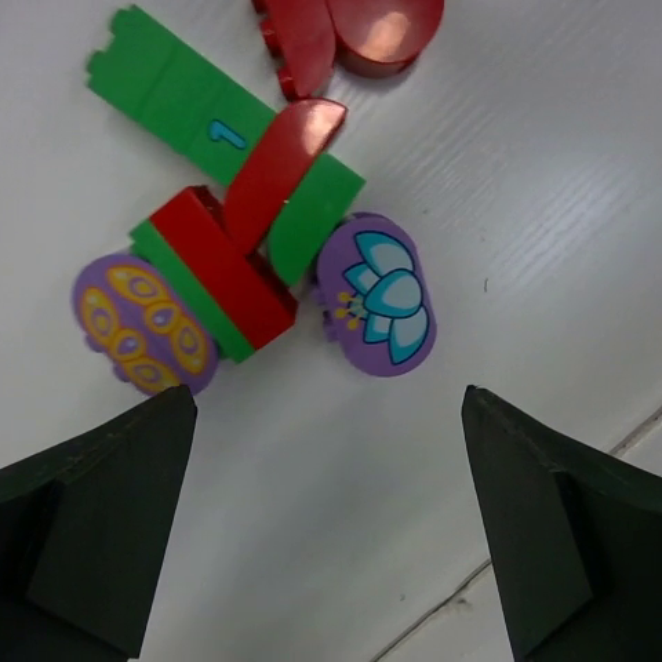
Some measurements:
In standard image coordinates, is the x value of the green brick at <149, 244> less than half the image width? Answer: Yes
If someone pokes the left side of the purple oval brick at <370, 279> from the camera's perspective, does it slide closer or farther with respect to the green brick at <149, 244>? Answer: Farther
